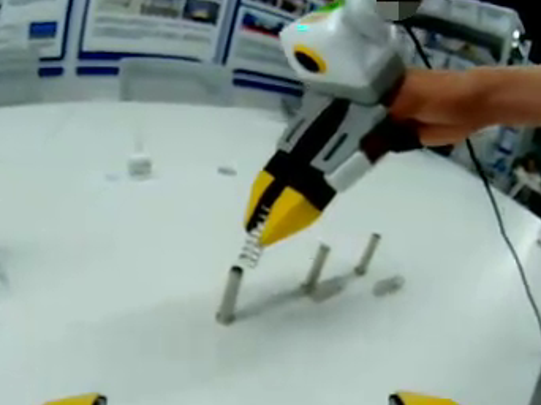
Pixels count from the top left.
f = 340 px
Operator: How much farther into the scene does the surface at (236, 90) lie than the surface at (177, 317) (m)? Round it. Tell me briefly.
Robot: 2.18 m, approximately.
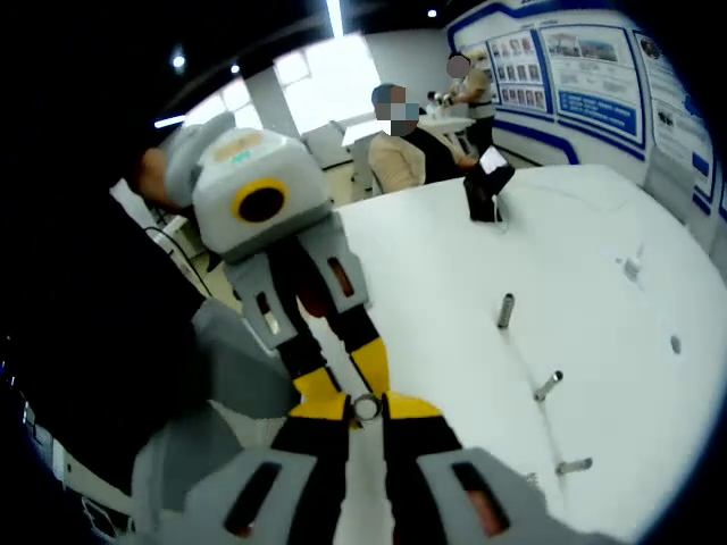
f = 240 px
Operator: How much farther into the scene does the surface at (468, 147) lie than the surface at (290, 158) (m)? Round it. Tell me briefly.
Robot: 1.75 m, approximately.
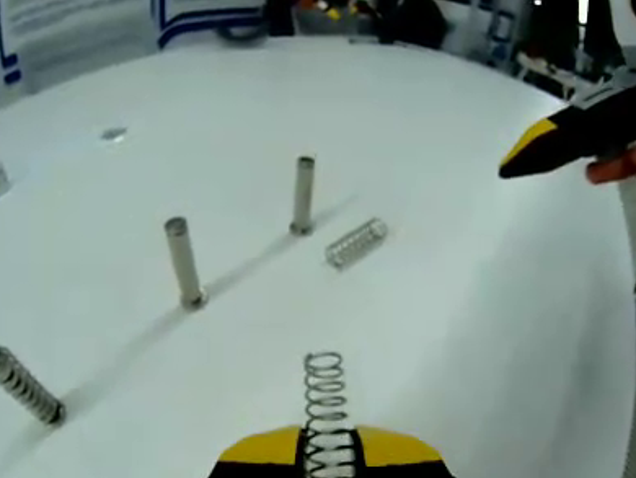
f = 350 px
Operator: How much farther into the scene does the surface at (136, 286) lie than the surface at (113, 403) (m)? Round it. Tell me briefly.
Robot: 0.06 m, approximately.
